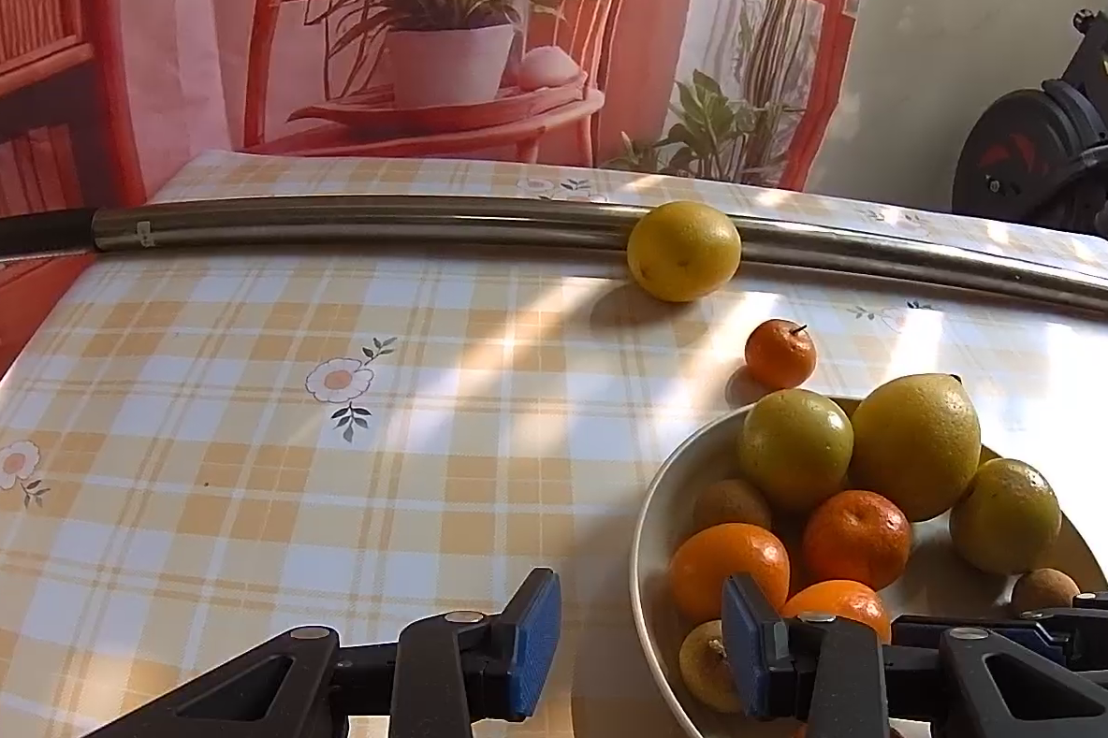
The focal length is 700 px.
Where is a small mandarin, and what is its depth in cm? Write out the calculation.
Position in the image: (779, 352)
Endpoints: (744, 360), (815, 347)
Apparent size = √((815 - 744)² + (360 - 347)²) = 72 px
Real size ≈ 3.4 cm
Distance from the camera = focal length · real size / apparent size = 700 · 3.4 / 72 = 33.1 cm
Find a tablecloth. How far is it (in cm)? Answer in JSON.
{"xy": [230, 443], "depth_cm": 25.6}
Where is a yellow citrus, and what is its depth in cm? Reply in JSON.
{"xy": [684, 252], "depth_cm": 34.7}
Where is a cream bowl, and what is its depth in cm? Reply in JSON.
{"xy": [651, 537], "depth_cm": 22.8}
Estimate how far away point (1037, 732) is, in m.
0.064
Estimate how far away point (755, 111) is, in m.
0.953
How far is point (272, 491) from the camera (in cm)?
24.4
